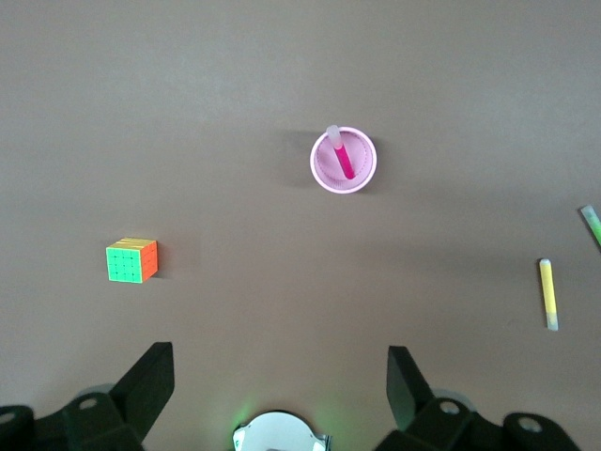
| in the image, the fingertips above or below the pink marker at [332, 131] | below |
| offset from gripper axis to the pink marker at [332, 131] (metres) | right 0.049 and up 0.163 |
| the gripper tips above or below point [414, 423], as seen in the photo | above |
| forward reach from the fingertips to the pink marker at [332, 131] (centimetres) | 32.8 |
